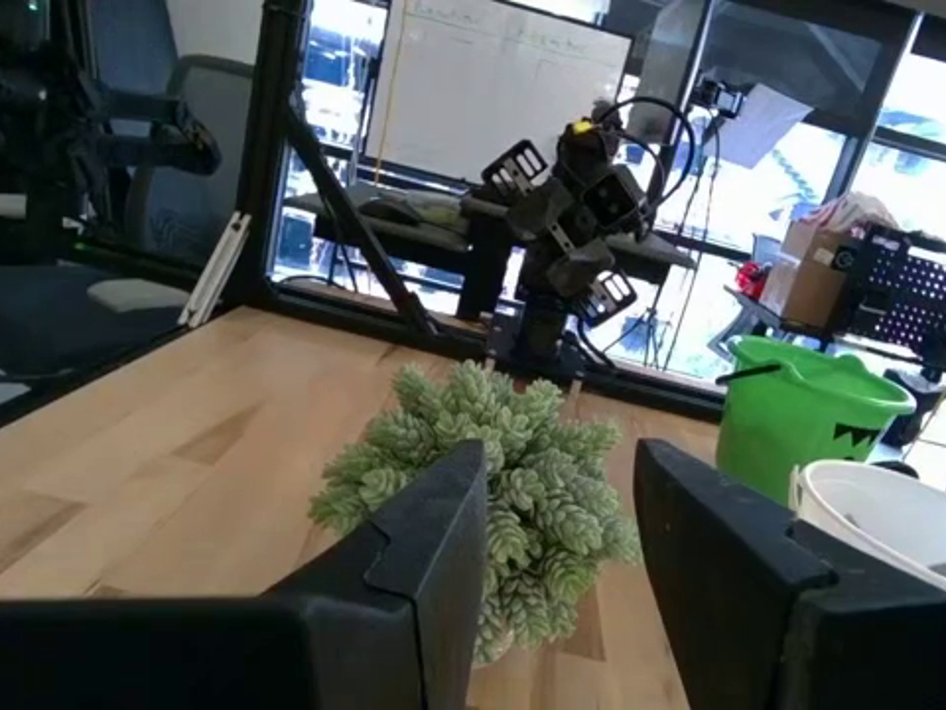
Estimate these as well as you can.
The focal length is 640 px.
- wrist view, how much up or down to line the jaws with the plant at column 560, row 529 (inches)?
- down: 4.3 inches
- Suppose you drive the end effector forward by 10 inches. Would you still come up short of the plant at column 560, row 529? Write 1 for yes and 0 for no.
- 0
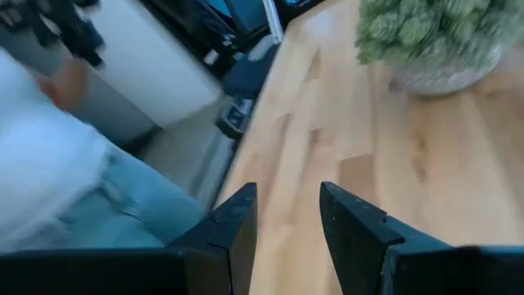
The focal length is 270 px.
- wrist view, how much up or down to line the jaws with the plant at column 410, row 29 (inches)?
- up: 2.7 inches
- Suppose you drive the end effector forward by 11 inches. Would you still come up short of the plant at column 410, row 29? Write 1 for yes and 0 for no.
- 0
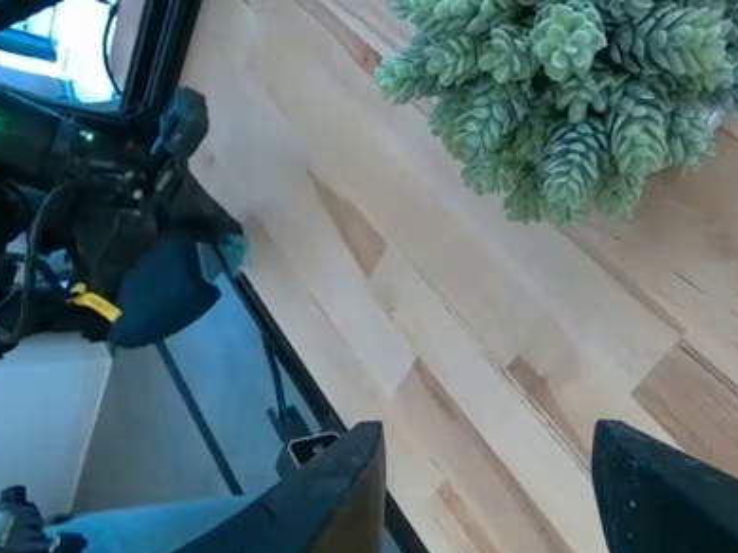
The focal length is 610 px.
- wrist view, how much up or down to line the jaws with the plant at column 581, row 88 (inches)?
- up: 2.5 inches
- Suppose you drive the end effector forward by 2 inches. Would you still come up short of the plant at column 581, row 88? Write 1 for yes and 0 for no.
- 1
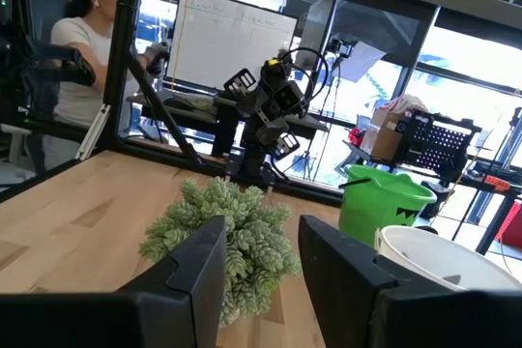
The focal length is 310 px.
- wrist view, how much up or down to line the jaws with the plant at column 262, row 259 (inches)?
- down: 4.3 inches
- Suppose you drive the end effector forward by 9 inches. Would you still come up short of the plant at column 262, row 259? Write 1 for yes and 0 for no.
- 0
